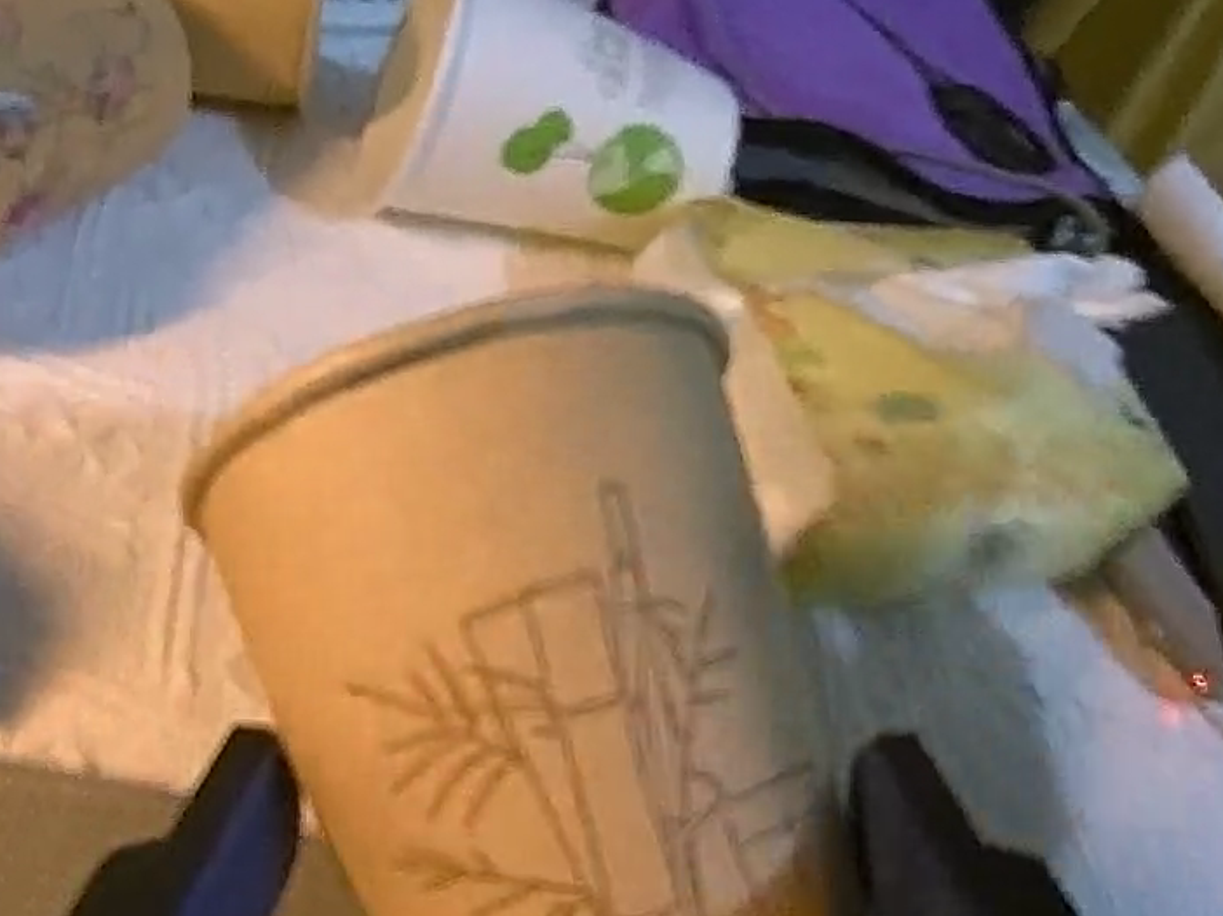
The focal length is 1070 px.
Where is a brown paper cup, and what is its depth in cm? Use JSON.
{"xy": [490, 549], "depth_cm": 10.1}
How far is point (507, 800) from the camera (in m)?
0.10
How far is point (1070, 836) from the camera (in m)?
0.22
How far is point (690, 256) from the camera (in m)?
0.23
